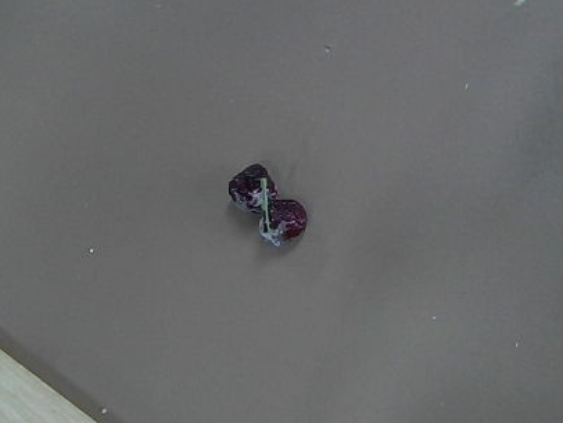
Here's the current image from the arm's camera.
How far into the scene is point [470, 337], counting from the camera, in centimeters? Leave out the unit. 32.8
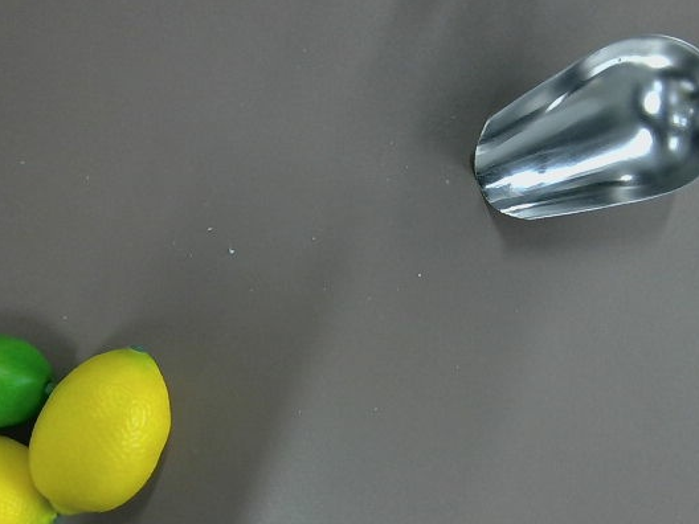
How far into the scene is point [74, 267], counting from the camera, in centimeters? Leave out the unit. 38.4
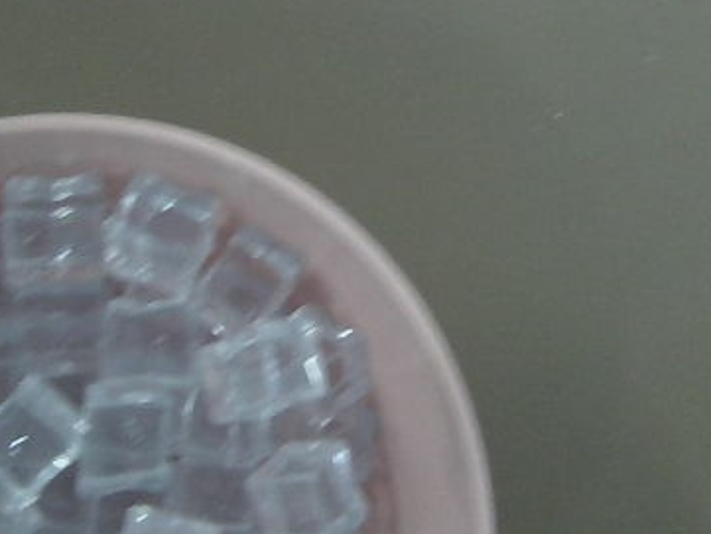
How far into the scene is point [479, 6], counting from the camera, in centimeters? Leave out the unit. 32.7
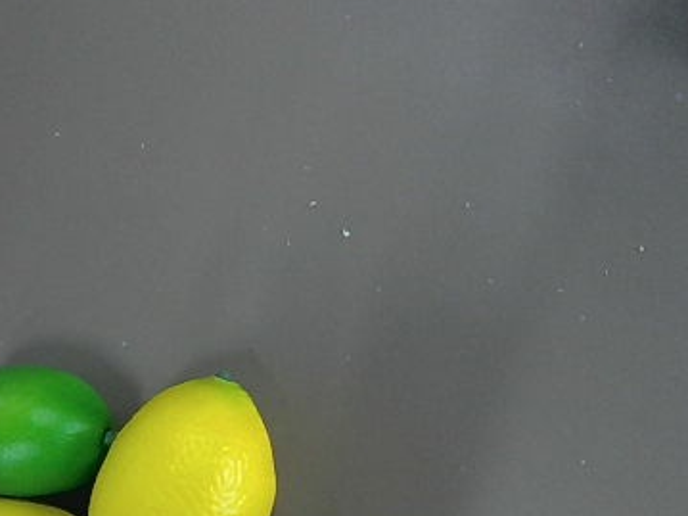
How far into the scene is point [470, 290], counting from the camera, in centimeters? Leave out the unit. 36.1
